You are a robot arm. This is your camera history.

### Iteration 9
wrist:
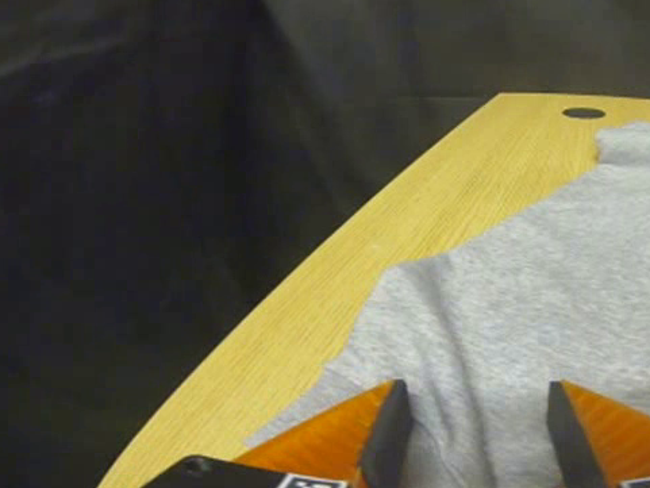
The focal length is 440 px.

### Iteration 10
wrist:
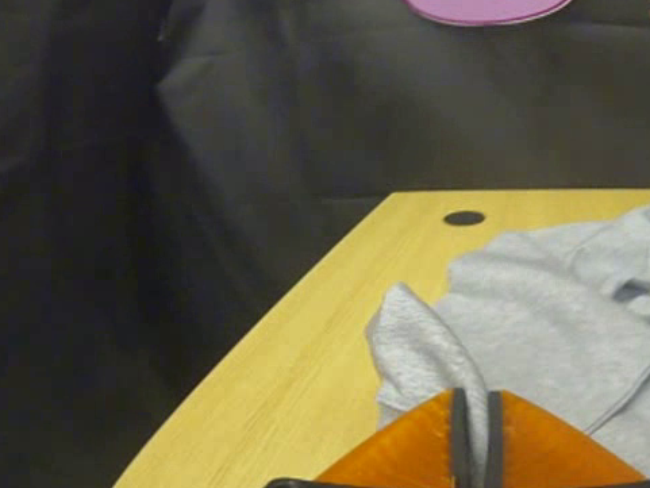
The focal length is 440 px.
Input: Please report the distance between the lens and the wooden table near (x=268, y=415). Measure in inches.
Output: 11.6 inches.
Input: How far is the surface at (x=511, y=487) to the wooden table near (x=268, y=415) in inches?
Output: 9.9 inches.
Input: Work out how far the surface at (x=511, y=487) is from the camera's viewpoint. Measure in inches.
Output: 2.8 inches.
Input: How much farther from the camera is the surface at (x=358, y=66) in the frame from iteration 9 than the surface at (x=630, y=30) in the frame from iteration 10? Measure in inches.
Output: 9.8 inches.
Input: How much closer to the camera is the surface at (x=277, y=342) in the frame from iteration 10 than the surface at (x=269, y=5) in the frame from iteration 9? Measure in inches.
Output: 10.4 inches.
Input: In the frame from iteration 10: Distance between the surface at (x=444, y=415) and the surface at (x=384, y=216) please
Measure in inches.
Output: 21.0 inches.
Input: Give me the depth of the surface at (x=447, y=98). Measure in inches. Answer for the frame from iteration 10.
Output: 23.8 inches.
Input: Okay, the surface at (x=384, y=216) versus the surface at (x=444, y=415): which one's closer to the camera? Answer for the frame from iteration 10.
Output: The surface at (x=444, y=415).
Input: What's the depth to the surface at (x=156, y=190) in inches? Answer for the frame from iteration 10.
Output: 30.5 inches.
